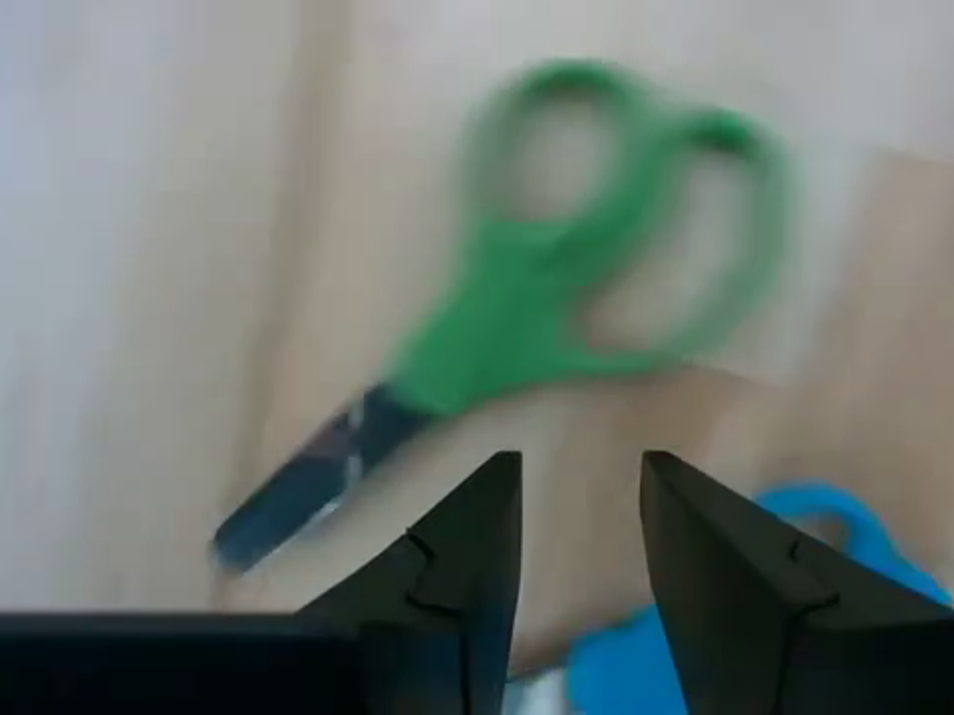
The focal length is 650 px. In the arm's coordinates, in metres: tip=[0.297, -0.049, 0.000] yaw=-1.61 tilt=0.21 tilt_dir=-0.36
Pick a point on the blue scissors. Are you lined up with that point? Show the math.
Blue scissors: at (863, 533)
Where the gripper would land: (574, 447)
Gap right in the picture ≈ 0.056 m
Gap up in the picture ≈ -0.017 m
Picture right, in the arm's axes = (cos(yaw), sin(yaw)) = (cos(-1.61), sin(-1.61)) = (-0.039, -0.999)
Picture up, in the arm's axes = (-sin(yaw), cos(yaw)) = (0.999, -0.039)
Move = gap right * picture right + gap up * picture up = 0.056 * (-0.039, -0.999) + (-0.017) * (0.999, -0.039) = (-0.019, -0.055) m
New position = tip + move = (0.297, -0.049) + (-0.019, -0.055) = (0.278, -0.104) m
Distance to move = sqrt((-0.019)^2 + (-0.055)^2) = 0.058 m
Lined up (within 0.02 m)? 0.058 >= 0.02, so no
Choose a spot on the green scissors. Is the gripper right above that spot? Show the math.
Green scissors: at (543, 326)
Where the gripper would land: (574, 447)
Gap right in the picture ≈ -0.006 m
Gap up in the picture ≈ 0.024 m
Picture right, in the arm's axes = (cos(yaw), sin(yaw)) = (cos(-1.61), sin(-1.61)) = (-0.039, -0.999)
Picture up, in the arm's axes = (-sin(yaw), cos(yaw)) = (0.999, -0.039)
Move = gap right * picture right + gap up * picture up = -0.006 * (-0.039, -0.999) + 0.024 * (0.999, -0.039) = (0.024, 0.005) m
New position = tip + move = (0.297, -0.049) + (0.024, 0.005) = (0.321, -0.044) m
Distance to move = sqrt(0.024^2 + 0.005^2) = 0.025 m
Lined up (within 0.02 m)? 0.025 >= 0.02, so no
